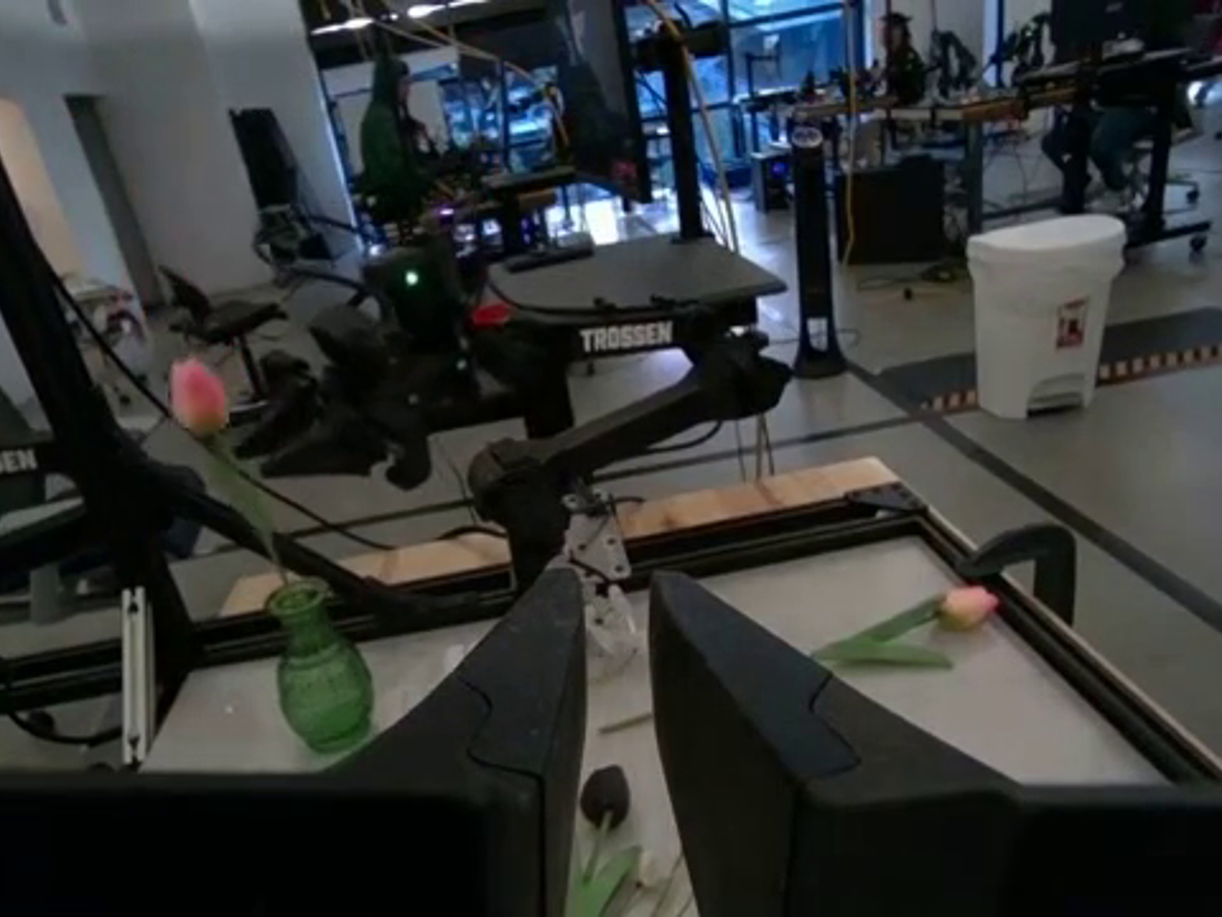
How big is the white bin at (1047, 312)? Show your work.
Physical span ≈ 65.1 cm
Edges: (1044, 220), (1056, 408)
Apparent span = √((1056 − 1044)² + (408 − 220)²) = 188 px
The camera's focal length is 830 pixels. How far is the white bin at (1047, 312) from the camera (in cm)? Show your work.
Distance from the camera = focal length × physical span / apparent span = 830 × 65.1 / 188 = 287.4 cm
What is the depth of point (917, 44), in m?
4.664
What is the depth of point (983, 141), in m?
4.458
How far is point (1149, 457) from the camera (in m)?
2.520
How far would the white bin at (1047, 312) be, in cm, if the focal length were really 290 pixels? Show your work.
Distance from the camera = focal length × physical span / apparent span = 290 × 65.1 / 188 = 100.4 cm
